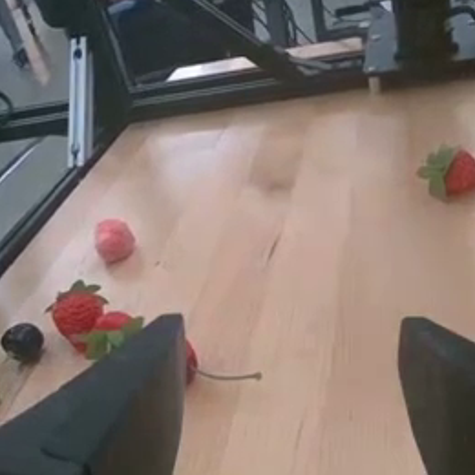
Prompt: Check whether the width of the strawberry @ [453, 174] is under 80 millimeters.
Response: Yes.

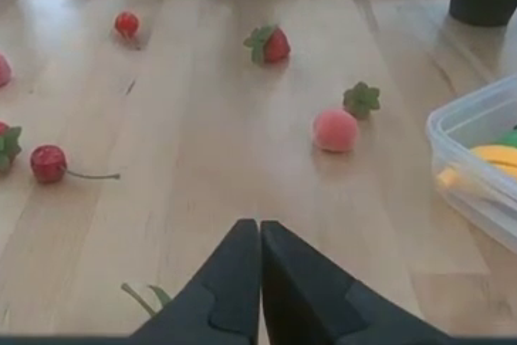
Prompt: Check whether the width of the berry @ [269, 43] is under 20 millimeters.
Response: No.

